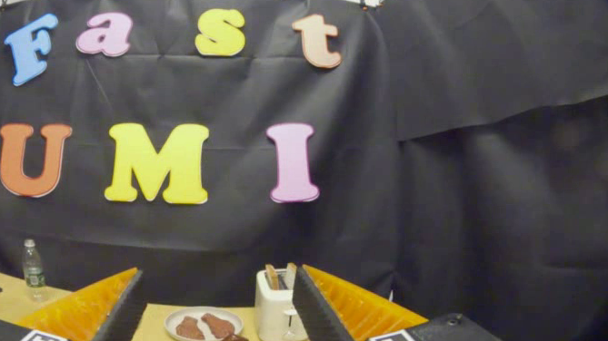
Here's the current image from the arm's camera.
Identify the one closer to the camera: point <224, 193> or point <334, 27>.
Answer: Closer: point <224, 193>
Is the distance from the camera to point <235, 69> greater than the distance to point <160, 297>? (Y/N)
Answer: Y.
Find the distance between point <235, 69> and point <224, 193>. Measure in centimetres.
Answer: It's about 53.8cm.
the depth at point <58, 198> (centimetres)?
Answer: Roughly 73.2cm from the viewpoint.
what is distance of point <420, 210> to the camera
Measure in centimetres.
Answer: 98.4cm from the camera.
